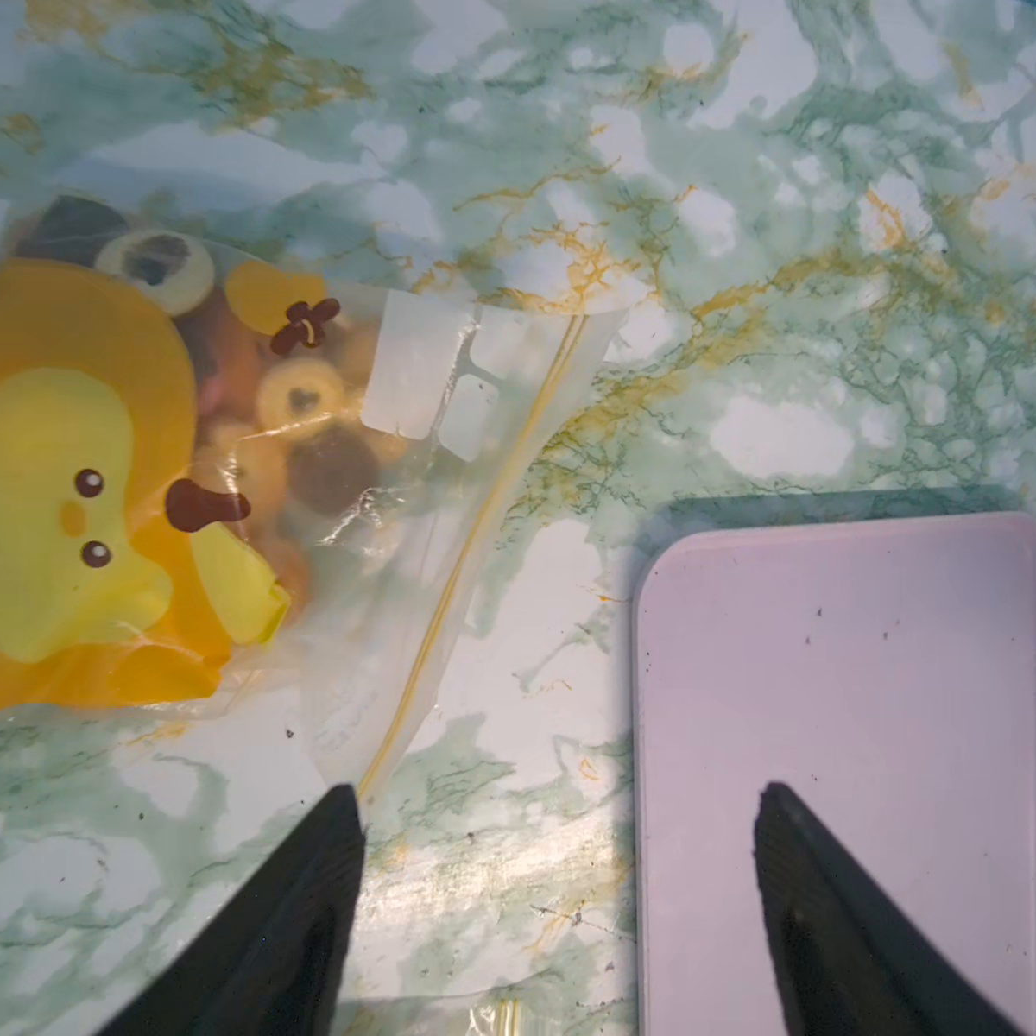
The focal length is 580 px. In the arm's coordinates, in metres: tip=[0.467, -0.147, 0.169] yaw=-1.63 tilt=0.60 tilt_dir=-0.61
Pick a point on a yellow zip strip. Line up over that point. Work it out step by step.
Yellow zip strip: at (449, 591)
Where the gripper would land: (421, 630)
Gap right in the picture ≈ 0.011 m
Gap up in the picture ≈ 0.014 m
Picture right, in the arm's axes = (cos(yaw), sin(yaw)) = (cos(-1.63), sin(-1.63)) = (-0.059, -0.998)
Picture up, in the arm's axes = (-sin(yaw), cos(yaw)) = (0.998, -0.059)
Move = gap right · picture right + gap up · picture up = 0.011 · (-0.059, -0.998) + 0.014 · (0.998, -0.059) = (0.013, -0.012) m
Target = tip + move = (0.467, -0.147) + (0.013, -0.012) = (0.480, -0.159) m
Distance to move = √(0.013² + (-0.012)²) = 0.018 m
Lined up to begin with (within 0.02 m)? 0.018 < 0.02, so yes
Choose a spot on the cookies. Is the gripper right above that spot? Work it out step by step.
Cookies: at (312, 394)
Where the gripper would land: (421, 630)
Gap right in the picture ≈ -0.042 m
Gap up in the picture ≈ 0.083 m
Picture right, in the arm's axes = (cos(yaw), sin(yaw)) = (cos(-1.63), sin(-1.63)) = (-0.059, -0.998)
Picture up, in the arm's axes = (-sin(yaw), cos(yaw)) = (0.998, -0.059)
Move = gap right · picture right + gap up · picture up = -0.042 · (-0.059, -0.998) + 0.083 · (0.998, -0.059) = (0.085, 0.037) m
Target = tip + move = (0.467, -0.147) + (0.085, 0.037) = (0.552, -0.110) m
Distance to move = √(0.085² + 0.037²) = 0.093 m
Lined up (within 0.02 m)? 0.093 ≥ 0.02, so no
